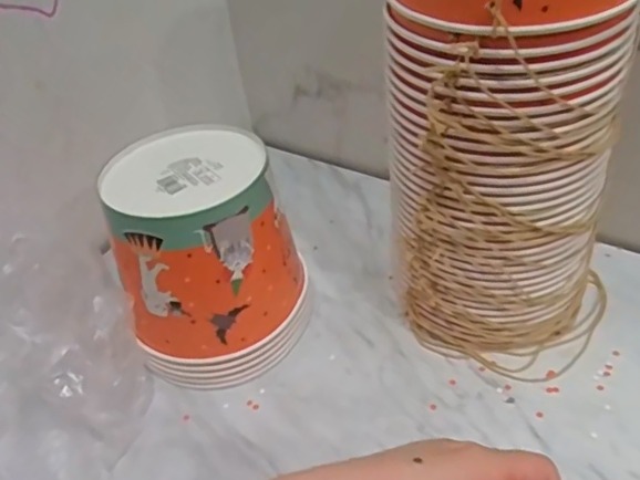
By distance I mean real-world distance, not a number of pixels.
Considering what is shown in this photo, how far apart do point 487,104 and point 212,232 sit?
204 millimetres

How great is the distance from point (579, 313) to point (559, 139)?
0.203 metres

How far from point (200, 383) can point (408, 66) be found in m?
0.297

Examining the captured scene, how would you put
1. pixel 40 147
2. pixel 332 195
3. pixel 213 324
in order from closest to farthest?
pixel 213 324, pixel 40 147, pixel 332 195

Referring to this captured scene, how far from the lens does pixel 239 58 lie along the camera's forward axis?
2.386 feet

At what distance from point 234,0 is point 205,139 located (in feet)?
0.795

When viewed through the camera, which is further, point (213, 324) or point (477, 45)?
point (213, 324)

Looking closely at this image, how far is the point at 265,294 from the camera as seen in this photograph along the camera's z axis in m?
0.492

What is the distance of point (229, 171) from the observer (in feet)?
1.575

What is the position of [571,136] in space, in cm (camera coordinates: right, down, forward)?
(16.0, -6.6, 39.4)

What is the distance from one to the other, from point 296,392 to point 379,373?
0.070 meters

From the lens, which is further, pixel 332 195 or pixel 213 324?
pixel 332 195

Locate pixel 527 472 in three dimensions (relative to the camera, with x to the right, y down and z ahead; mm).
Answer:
(100, 112, 298)

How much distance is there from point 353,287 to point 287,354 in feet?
0.323

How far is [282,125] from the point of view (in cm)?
76.9

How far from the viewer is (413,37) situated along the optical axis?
387mm

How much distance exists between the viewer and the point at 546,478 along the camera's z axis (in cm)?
30.3

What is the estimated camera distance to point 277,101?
75.2 cm

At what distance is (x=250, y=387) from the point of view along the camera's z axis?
51.3cm

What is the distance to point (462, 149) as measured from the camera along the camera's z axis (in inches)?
15.91

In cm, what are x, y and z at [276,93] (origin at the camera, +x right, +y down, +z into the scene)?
(-5.3, -17.7, 74.6)

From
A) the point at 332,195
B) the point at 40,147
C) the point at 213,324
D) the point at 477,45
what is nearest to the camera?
the point at 477,45

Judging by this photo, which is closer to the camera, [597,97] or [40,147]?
[597,97]
